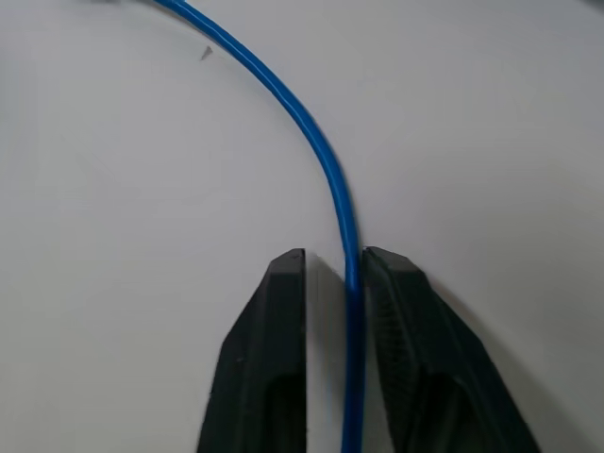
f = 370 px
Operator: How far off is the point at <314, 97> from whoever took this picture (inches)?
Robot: Approx. 5.0 in.
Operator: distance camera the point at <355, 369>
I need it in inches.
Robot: Approx. 3.8 in.
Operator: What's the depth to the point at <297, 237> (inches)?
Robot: Approx. 4.5 in.
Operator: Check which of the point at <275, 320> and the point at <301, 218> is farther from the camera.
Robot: The point at <301, 218>.
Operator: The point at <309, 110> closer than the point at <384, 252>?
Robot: No.
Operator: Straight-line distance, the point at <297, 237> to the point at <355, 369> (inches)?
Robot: Approx. 1.6 in.
